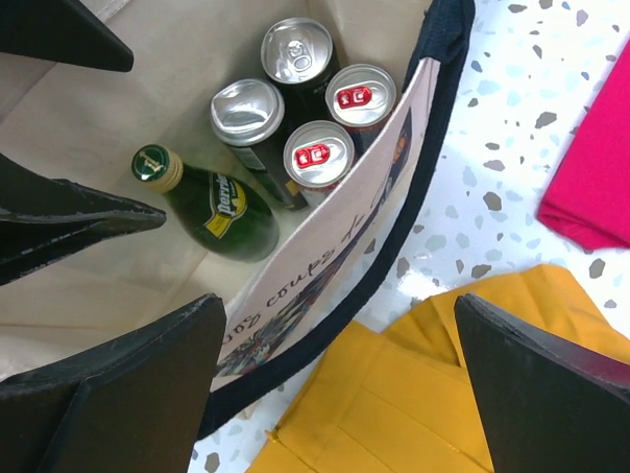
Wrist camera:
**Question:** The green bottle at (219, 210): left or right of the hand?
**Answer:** left

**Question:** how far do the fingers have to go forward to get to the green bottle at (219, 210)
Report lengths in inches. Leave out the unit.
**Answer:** 5.4

